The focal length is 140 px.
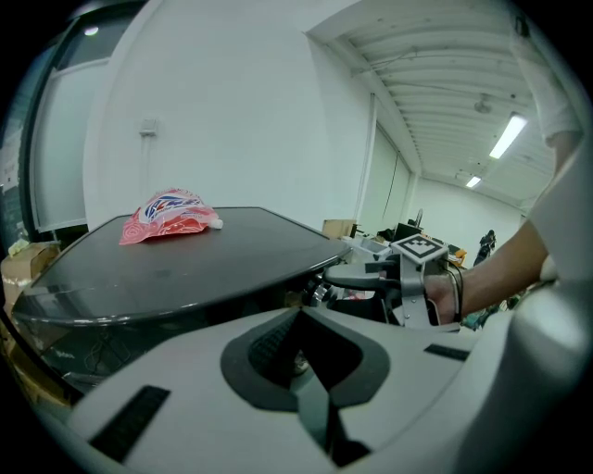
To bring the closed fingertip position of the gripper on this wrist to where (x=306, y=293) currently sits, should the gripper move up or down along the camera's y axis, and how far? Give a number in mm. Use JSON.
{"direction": "down", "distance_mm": 25}

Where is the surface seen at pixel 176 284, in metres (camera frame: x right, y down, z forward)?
(-0.124, 0.048, 0.114)

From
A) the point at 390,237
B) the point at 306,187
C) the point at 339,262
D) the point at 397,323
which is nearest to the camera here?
the point at 397,323

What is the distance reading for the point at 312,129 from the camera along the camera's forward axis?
0.912 m

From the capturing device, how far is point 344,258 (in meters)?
0.256

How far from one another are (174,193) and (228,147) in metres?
0.530

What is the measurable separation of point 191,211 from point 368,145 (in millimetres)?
1892

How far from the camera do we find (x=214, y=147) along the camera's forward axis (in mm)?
608

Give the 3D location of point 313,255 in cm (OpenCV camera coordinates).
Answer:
(2.7, 2.7, 22.7)

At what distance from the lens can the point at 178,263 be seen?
148 mm

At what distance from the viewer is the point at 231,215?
42.8 cm

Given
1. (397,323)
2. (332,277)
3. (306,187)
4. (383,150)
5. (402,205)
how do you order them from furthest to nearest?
(402,205)
(383,150)
(306,187)
(332,277)
(397,323)

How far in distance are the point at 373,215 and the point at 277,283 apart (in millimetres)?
2697

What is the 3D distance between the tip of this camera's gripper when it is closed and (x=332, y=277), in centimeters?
9.0

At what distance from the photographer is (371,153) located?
143.9cm

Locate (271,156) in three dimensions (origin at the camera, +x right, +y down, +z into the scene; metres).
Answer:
(-0.162, -0.531, 0.822)

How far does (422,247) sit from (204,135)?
94.6cm

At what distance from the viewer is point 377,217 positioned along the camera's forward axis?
8.283 feet

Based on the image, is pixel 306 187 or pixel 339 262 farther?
pixel 306 187

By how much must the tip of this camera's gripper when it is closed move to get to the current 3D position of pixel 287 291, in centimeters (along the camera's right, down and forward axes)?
(-2.0, 1.3, 5.9)

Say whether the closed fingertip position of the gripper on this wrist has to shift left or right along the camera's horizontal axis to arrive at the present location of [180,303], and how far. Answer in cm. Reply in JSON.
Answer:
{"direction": "left", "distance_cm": 11.1}

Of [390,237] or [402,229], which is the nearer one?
[402,229]

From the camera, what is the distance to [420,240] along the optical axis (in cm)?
17.8

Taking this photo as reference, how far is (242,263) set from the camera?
176 millimetres

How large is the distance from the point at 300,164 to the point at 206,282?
104.4cm

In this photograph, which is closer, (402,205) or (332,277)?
(332,277)

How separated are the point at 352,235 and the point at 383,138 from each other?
1.829 meters
